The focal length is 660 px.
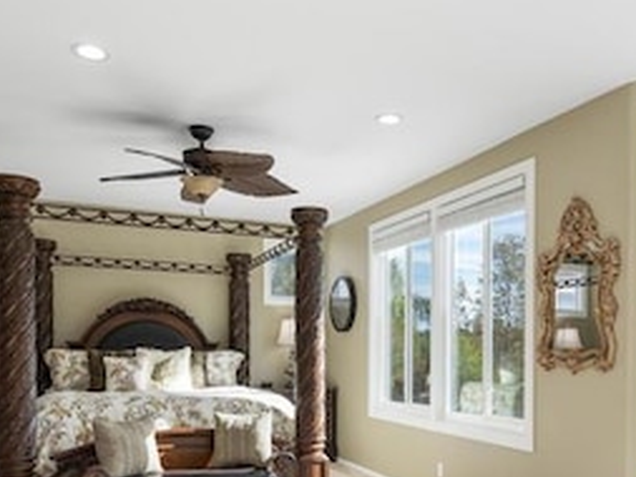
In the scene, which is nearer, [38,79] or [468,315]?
[38,79]

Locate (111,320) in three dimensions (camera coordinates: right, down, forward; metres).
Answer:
(-2.04, 0.87, 6.77)

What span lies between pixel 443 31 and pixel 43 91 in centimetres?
229

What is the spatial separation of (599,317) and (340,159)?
2363mm

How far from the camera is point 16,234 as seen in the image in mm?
4332

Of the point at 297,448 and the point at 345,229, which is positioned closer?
the point at 297,448

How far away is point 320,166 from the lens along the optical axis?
5417 millimetres

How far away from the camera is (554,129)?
166 inches

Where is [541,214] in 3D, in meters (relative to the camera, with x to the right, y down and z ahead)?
(1.45, -0.13, 4.23)

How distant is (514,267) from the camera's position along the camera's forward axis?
4.58 m

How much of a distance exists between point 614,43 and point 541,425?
7.30ft

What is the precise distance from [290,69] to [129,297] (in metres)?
4.10

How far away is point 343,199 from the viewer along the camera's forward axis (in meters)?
6.50

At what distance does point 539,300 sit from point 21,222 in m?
3.28

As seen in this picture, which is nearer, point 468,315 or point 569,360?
point 569,360

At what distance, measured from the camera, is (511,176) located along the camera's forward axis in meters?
4.56

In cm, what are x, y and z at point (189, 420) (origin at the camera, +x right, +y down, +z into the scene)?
(-93, 137, 482)

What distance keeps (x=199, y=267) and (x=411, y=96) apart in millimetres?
3987

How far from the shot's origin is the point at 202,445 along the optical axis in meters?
4.77

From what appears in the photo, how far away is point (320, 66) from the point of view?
3.63 metres

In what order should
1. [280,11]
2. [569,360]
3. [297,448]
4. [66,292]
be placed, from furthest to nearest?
[66,292] → [297,448] → [569,360] → [280,11]

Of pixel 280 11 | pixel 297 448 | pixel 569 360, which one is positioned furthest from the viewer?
pixel 297 448

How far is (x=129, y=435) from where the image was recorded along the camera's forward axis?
4074 millimetres
